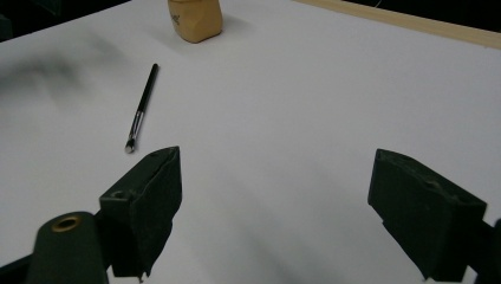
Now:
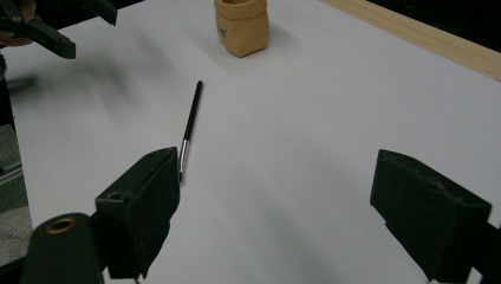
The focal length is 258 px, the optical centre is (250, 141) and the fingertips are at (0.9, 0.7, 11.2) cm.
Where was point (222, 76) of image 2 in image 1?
[177, 59]
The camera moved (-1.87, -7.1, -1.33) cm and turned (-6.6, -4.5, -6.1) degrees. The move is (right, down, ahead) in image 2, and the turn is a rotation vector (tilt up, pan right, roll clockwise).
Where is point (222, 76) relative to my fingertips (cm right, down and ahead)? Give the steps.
Match in image 1: (177, 59)
Lens distortion: small
Corrected for the turn = (177, 59) rotated by (6.6, 4.5, 6.1) degrees = (207, 20)
Disparity in y = 20 − 76 = -56 px
Pixels from centre = 20 − 141 = -121 px
Depth = (focal length × move down − pixels from centre × move ahead) ÷ disparity = (258 × (-7.1) − (-121) × (-1.33)) ÷ (-56) = (-1831.8 − 160.93) ÷ (-56) = -1992.73 ÷ (-56) = 35.6 cm
Right of the camera ≈ -3.8 cm
Down from the camera ≈ -9.1 cm
From the fingertips = (right, down, depth) − fingertips = (-3.8, -9.1, 35.6) − (0.9, 0.7, 11.2) = (-4.7, -9.8, 24.4) cm
Would the fingertips close on that exact spot? no
